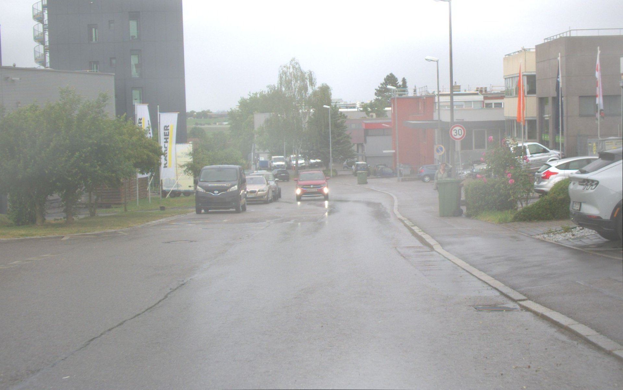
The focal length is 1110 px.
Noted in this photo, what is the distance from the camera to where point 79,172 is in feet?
100

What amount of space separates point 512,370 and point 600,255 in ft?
27.1

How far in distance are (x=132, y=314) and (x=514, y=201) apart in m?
20.2

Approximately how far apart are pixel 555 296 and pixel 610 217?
468cm

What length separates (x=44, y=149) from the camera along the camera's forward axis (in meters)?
30.4

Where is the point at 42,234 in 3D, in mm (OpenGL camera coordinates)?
(-6665, -1080, -27764)

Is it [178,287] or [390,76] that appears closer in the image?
[178,287]

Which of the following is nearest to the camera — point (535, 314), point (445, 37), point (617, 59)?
point (535, 314)

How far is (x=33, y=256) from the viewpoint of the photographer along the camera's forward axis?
67.6 ft

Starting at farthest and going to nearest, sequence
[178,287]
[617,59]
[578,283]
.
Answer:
[617,59] > [178,287] > [578,283]

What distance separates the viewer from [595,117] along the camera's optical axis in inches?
2609

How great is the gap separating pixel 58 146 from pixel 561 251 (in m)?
17.0

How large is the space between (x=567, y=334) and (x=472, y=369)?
191 centimetres

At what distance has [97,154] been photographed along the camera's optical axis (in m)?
30.7

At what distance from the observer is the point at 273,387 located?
7963mm

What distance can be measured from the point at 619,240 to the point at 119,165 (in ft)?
55.0

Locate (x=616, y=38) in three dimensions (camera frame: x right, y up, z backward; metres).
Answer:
(18.22, 8.99, -65.90)

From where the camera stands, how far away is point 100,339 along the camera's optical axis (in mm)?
10274

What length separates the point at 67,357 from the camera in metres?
9.16

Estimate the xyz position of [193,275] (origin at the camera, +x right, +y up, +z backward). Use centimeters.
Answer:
(-168, -122, -1609)

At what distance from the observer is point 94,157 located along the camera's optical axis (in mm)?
30730

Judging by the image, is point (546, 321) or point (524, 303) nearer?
point (546, 321)
